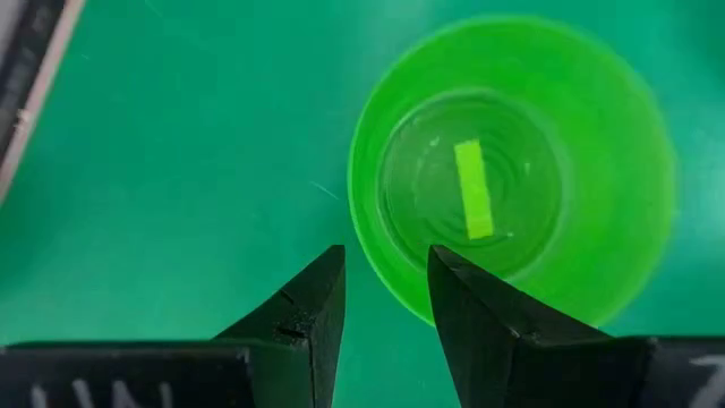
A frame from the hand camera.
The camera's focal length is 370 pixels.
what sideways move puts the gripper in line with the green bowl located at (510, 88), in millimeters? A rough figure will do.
right 56
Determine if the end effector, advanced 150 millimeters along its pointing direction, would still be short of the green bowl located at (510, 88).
no
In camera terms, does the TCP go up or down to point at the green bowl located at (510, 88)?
up
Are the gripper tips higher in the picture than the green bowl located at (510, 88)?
no
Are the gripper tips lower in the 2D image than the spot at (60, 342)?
no
